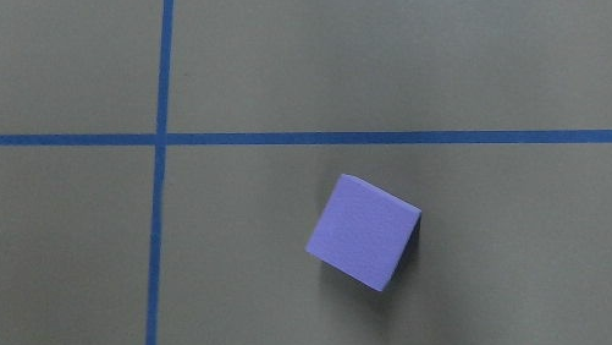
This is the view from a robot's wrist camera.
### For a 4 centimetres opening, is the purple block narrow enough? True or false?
False.

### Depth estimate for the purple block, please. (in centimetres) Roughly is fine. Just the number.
40

